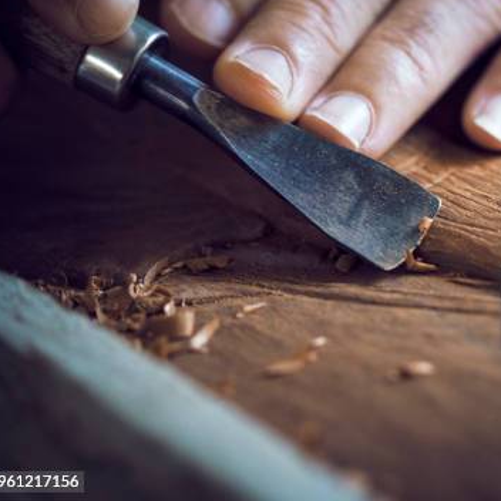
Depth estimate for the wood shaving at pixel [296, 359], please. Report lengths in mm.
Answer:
219
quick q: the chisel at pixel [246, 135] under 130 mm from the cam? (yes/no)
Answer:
no
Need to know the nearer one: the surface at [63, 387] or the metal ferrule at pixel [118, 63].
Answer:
surface at [63, 387]
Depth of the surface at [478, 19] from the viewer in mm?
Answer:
310
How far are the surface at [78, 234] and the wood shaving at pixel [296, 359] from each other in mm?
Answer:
74
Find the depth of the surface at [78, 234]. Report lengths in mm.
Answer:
265
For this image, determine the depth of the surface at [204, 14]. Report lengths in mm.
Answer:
292
